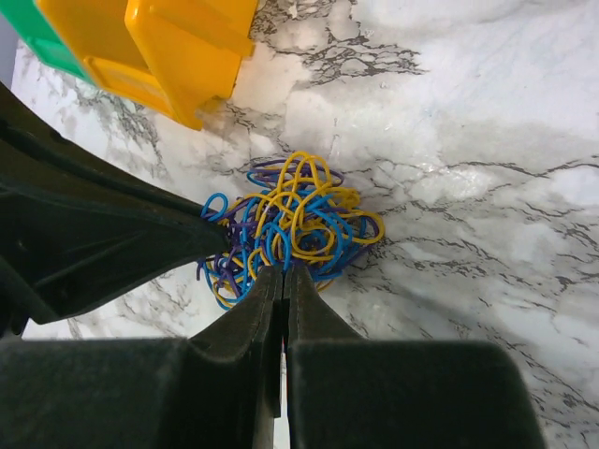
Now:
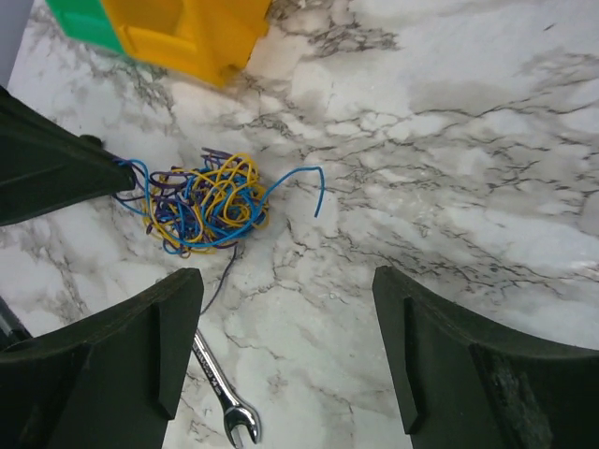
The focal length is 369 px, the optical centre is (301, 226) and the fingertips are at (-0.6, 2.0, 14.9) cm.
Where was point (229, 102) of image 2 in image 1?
[216, 140]
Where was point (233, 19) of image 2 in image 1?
[205, 44]
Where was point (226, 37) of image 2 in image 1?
[197, 68]
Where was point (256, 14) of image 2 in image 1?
[236, 32]
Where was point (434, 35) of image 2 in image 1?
[472, 51]
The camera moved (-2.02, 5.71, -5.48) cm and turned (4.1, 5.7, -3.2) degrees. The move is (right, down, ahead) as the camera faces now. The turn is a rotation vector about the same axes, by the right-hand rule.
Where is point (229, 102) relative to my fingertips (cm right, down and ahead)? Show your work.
In image 1: (216, 140)
Lens distortion: small
With the camera's turn undone = (216, 140) rotated by (-4.1, -5.7, 3.2) degrees = (182, 160)
Parallax in y = 160 - 102 = 58 px
Pixels from centre = 160 - 226 = -66 px
Depth = (focal length × move down - pixels from centre × move ahead) / parallax = (369 × 5.71 - (-66) × (-5.48)) / 58 = (2106.99 - 361.68) / 58 = 1745.31 / 58 = 30.1 cm
Right of the camera = (x - centre x) × depth / focal length = (229 - 301) × 30.1 / 369 = -5.9 cm
Down from the camera = (y - centre y) × depth / focal length = (102 - 226) × 30.1 / 369 = -10.1 cm
Offset = (right, down, depth) - fingertips = (-5.9, -10.1, 30.1) - (-0.6, 2.0, 14.9) = (-5.3, -12.1, 15.2) cm
Between the fingers? no
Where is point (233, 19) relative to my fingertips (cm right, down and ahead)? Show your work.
In image 1: (205, 44)
Lens distortion: small
With the camera's turn undone = (205, 44) rotated by (-4.1, -5.7, 3.2) degrees = (178, 65)
Parallax in x = 178 - 233 = -55 px
Pixels from centre = 178 - 301 = -123 px
Depth = (focal length × move right - pixels from centre × move ahead) / parallax = (369 × (-2.02) - (-123) × (-5.48)) / (-55) = (-745.38 - 674.04) / (-55) = -1419.42 / (-55) = 25.8 cm
Right of the camera ≈ -4.8 cm
Down from the camera ≈ -14.7 cm
Offset = (right, down, depth) - fingertips = (-4.8, -14.7, 25.8) - (-0.6, 2.0, 14.9) = (-4.2, -16.7, 10.9) cm
Between the fingers? no
